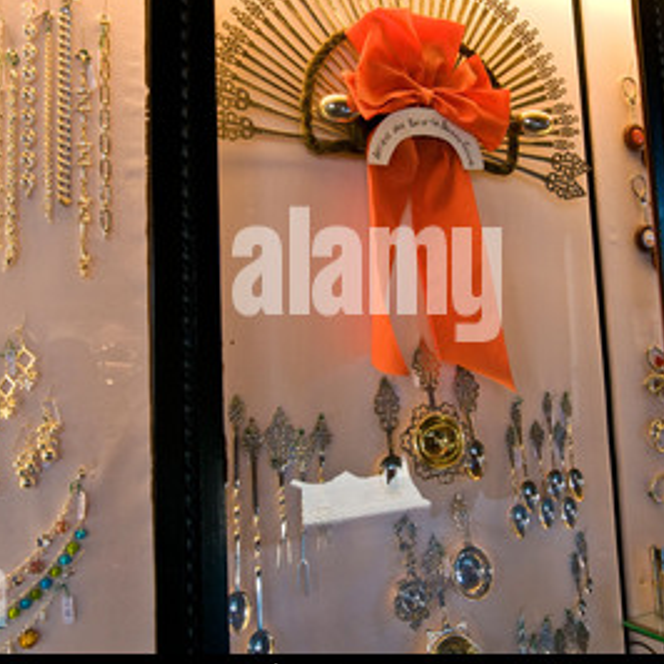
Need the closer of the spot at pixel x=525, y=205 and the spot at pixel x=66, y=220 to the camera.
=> The spot at pixel x=66, y=220
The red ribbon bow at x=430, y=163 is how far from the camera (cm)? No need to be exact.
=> Around 69 cm
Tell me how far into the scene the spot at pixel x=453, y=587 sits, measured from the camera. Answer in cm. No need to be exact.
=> Around 69 cm
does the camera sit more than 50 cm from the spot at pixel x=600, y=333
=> Yes
